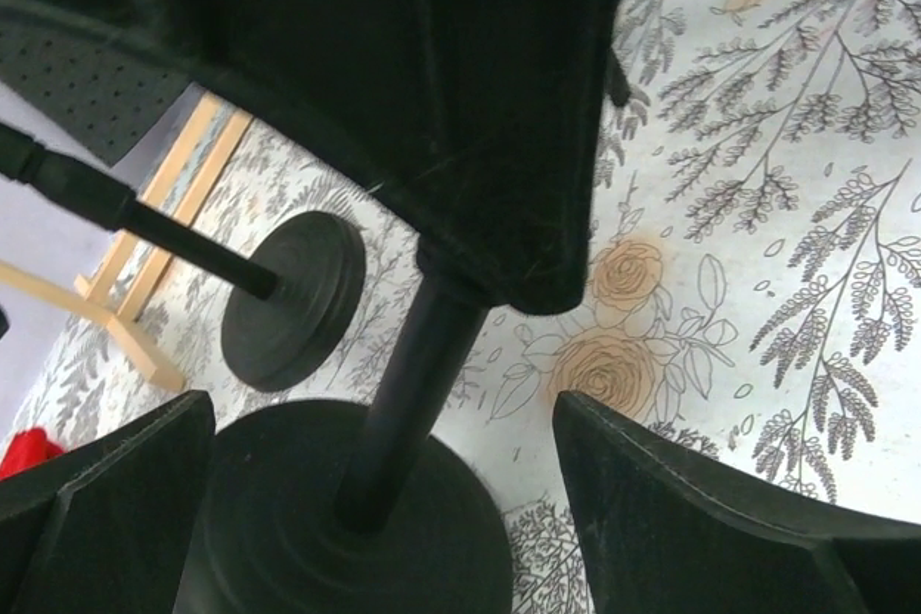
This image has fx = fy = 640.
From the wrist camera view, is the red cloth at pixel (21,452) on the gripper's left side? yes
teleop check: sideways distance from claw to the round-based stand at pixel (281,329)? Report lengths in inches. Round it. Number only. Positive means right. -2
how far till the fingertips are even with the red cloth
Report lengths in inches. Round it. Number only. 6
